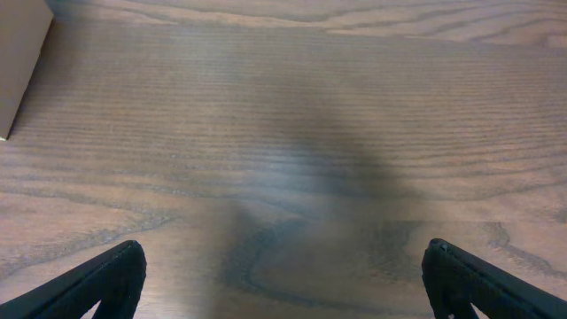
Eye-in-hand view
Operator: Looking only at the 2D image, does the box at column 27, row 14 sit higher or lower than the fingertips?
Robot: Higher
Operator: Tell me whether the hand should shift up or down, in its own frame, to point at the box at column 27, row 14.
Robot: Up
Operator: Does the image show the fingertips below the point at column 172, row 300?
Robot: No
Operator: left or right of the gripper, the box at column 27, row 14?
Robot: Left
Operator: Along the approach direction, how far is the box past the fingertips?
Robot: About 17.3cm
